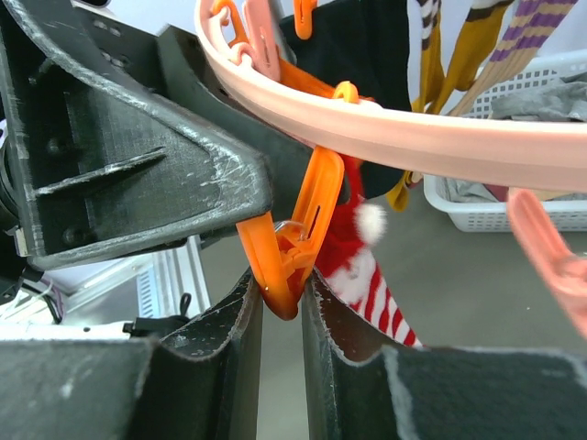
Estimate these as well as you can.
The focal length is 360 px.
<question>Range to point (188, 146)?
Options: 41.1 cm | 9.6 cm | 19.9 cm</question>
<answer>9.6 cm</answer>
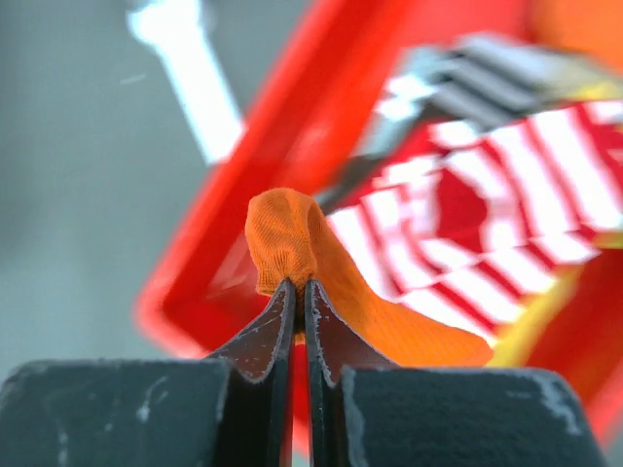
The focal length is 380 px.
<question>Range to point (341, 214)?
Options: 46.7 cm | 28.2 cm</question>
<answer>28.2 cm</answer>
